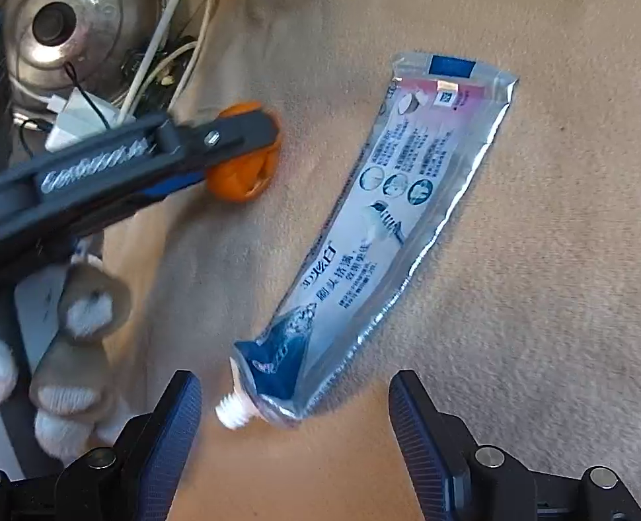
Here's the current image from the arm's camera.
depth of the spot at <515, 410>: 0.10 meters
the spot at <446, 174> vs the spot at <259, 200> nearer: The spot at <446, 174>
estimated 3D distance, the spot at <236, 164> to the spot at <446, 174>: 0.10 meters
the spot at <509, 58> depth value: 0.13 meters
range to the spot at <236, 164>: 0.19 meters
